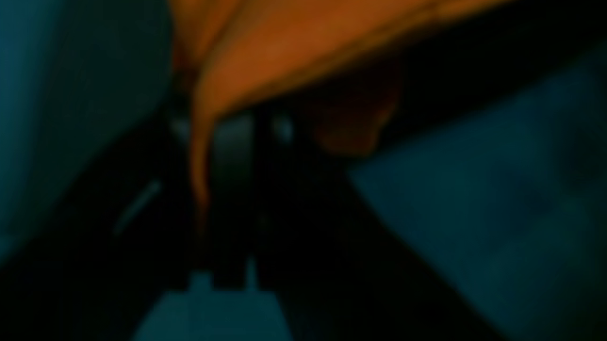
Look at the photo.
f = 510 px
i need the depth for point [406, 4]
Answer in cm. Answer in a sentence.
Along the camera's viewing axis, point [406, 4] is 10.7 centimetres out.
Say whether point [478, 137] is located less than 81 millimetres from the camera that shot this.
No
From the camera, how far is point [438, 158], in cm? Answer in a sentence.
Point [438, 158] appears at a camera distance of 18.2 centimetres.
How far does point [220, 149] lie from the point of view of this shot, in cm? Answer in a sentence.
Seen from the camera, point [220, 149] lies at a depth of 9.1 centimetres.
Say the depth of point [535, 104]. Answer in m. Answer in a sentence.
Along the camera's viewing axis, point [535, 104] is 0.179 metres out.
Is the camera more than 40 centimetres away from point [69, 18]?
No
